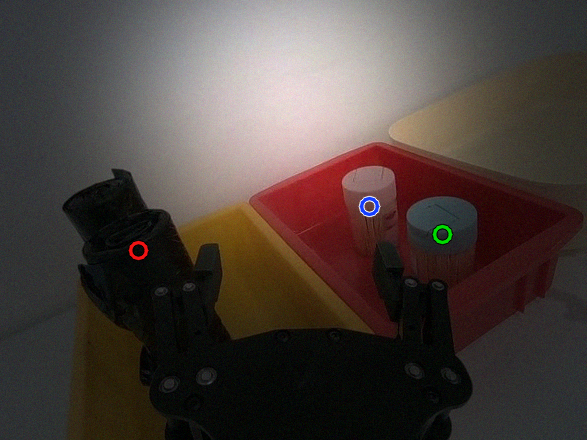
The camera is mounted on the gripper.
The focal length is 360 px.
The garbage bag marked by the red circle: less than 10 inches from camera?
yes
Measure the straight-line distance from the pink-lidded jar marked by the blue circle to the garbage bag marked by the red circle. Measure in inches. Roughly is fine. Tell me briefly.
Somewhere around 8 inches.
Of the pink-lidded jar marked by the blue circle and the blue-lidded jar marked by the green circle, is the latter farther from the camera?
no
